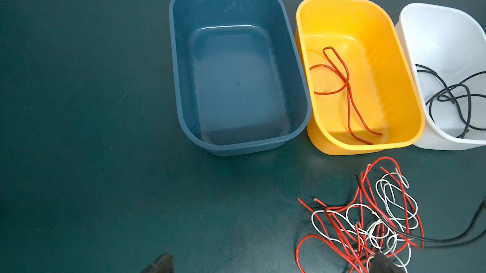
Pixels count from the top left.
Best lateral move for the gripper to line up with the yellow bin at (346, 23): right.
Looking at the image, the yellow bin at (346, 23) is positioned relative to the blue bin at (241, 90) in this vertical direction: up.
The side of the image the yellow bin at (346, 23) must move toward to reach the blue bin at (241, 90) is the left.
